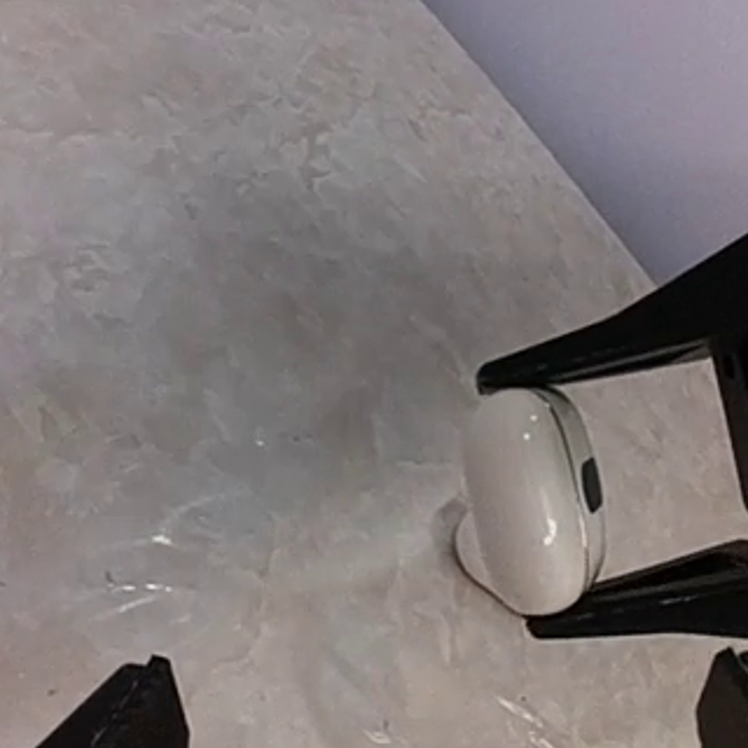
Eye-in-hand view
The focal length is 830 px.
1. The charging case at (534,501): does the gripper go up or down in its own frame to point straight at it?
down
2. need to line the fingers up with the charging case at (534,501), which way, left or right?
right
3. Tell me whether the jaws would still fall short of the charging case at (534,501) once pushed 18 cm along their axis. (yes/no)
no
